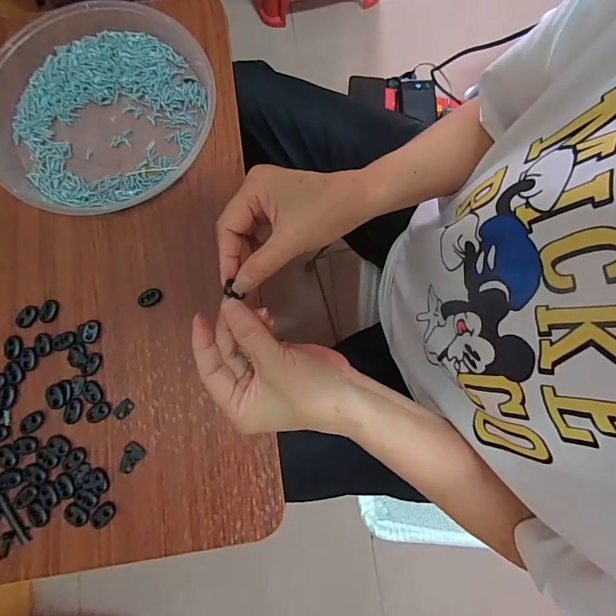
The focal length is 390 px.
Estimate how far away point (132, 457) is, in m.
0.35
